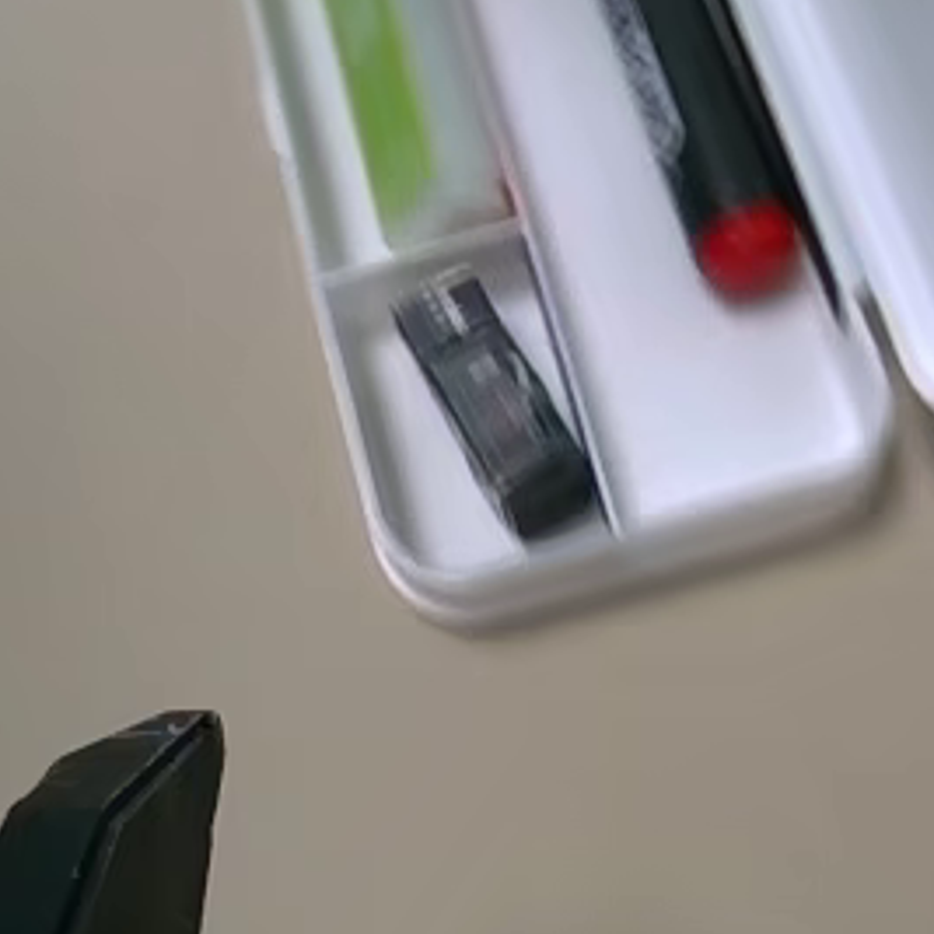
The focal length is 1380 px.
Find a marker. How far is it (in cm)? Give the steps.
Pixel: (694, 106)
Edges: (630, 80), (722, 45)
Size in the image = √((722 - 630)² + (80 - 45)²) = 98 px
Physical size ≈ 1.7 cm
Depth = focal length · physical size / size in the image = 1380 · 1.7 / 98 = 23.9 cm
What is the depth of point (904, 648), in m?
0.22
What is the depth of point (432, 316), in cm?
23.1
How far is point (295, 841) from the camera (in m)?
0.22
